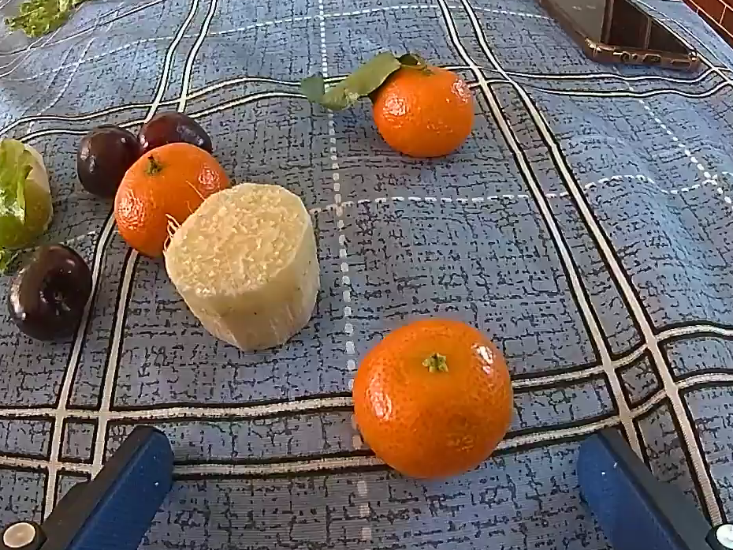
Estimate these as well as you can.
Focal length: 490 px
Q1. I'd like to know the width of the orange at 433,400.
A1. about 3.4 cm

Q2. What's the z-distance of the orange at 433,400 from the camera?
A2. about 9.4 cm

